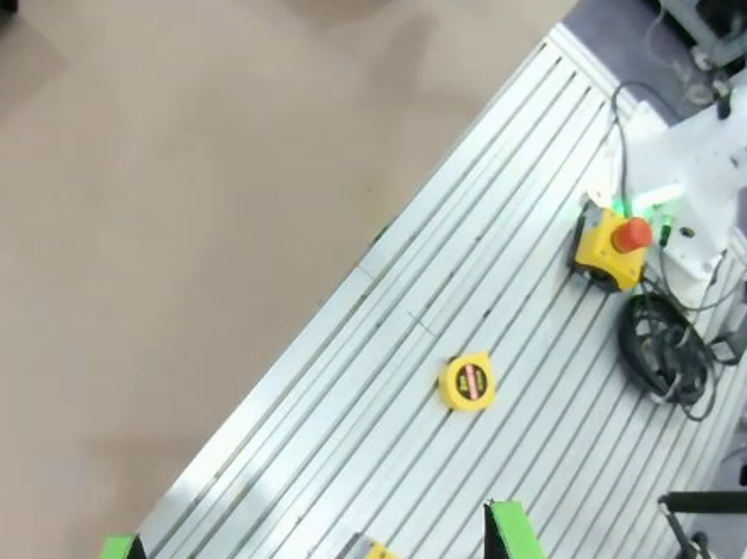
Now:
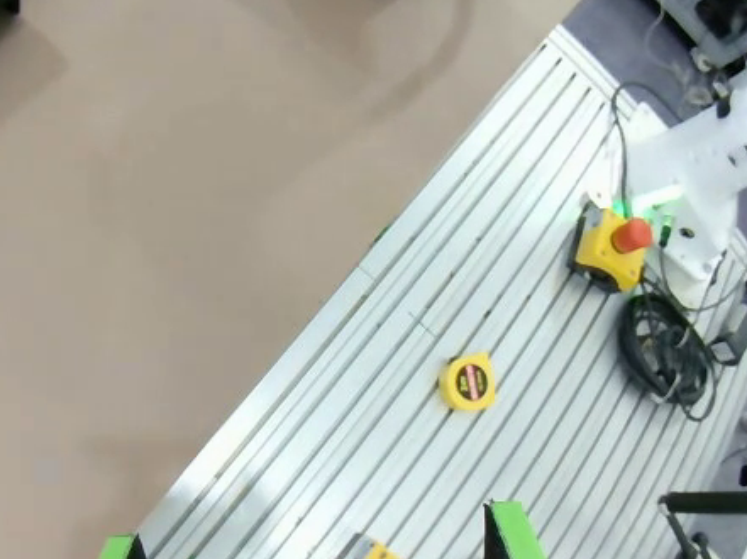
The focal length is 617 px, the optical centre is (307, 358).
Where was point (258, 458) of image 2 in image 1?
[257, 457]
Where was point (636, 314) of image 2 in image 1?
[635, 313]
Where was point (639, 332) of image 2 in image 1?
[639, 332]
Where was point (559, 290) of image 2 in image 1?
[559, 289]
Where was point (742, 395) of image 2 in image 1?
[742, 395]
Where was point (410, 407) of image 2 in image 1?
[410, 407]
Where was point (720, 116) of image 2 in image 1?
[721, 115]
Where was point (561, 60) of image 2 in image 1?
[561, 58]
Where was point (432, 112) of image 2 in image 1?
[432, 111]
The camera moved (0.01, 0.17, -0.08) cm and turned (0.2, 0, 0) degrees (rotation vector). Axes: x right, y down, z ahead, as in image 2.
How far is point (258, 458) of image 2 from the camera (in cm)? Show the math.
In image 1: (257, 457)
Lens distortion: small
Corrected for the turn = (257, 457) rotated by (-0.2, 0, 0) degrees = (257, 459)
Disparity in x = 257 - 258 = -1 px, too small to triangulate
Depth ≈ 59.5 cm
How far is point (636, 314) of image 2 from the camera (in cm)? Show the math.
In image 1: (635, 313)
Lens distortion: too large to triangulate
Depth ≈ 70.6 cm
